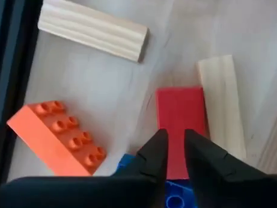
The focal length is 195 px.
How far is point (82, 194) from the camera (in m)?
0.036
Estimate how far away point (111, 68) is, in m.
0.154
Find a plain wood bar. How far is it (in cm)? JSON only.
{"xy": [221, 103], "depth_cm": 13.7}
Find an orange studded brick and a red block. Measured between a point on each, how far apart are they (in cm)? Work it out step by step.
Orange studded brick: at (57, 137), depth ≈ 13.1 cm
Red block: at (181, 124), depth ≈ 12.2 cm
Gap in the image plane ≈ 8.3 cm
Depth gap = 13.1 - 12.2 = 0.9 cm
Straight-line distance = √(gap in the image plane² + depth gap²) = √(8.3² + 0.9²) = 8.3 cm
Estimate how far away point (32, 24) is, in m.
0.147
